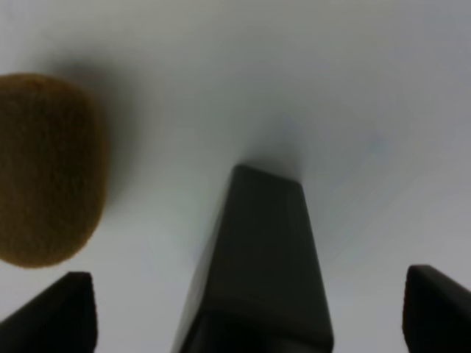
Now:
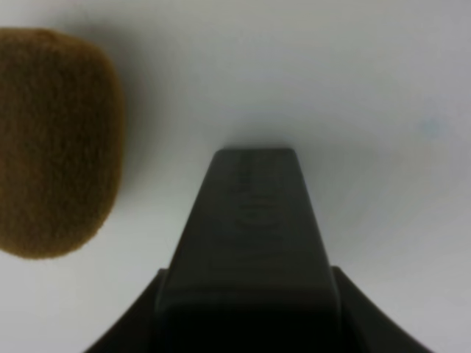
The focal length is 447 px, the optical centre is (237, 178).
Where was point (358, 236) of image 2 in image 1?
[318, 237]
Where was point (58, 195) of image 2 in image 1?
[50, 217]
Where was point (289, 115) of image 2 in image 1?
[253, 134]
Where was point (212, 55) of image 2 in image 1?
[183, 84]
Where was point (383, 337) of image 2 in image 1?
on the gripper
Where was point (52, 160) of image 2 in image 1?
[43, 190]
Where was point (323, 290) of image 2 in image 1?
on the gripper
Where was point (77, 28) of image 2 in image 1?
[63, 63]
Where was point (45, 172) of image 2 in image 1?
[38, 200]
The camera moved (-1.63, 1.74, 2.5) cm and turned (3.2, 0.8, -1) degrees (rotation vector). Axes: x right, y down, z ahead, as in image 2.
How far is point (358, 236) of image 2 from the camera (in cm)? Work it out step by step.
In image 1: (318, 237)
Lens distortion: small
Corrected for the turn = (318, 237) rotated by (-3.2, -0.8, 1) degrees = (311, 264)
Parallax in x = 311 - 358 = -47 px
Pixels from centre = 311 - 237 = 74 px
Depth = (focal length · move right - pixels from centre · move ahead) / parallax = (447 · (-1.63) - 74 · 2.5) / (-47) = (-728.61 - 185) / (-47) = -913.61 / (-47) = 19.4 cm
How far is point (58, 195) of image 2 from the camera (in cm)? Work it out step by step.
In image 1: (50, 217)
Lens distortion: small
Corrected for the turn = (50, 217) rotated by (-3.2, -0.8, 1) degrees = (41, 239)
Parallax in y = 239 - 195 = 44 px
Pixels from centre = 239 - 178 = 61 px
Depth = (focal length · move down - pixels from centre · move ahead) / parallax = (447 · 1.74 - 61 · 2.5) / 44 = (777.78 - 152.5) / 44 = 625.28 / 44 = 14.2 cm
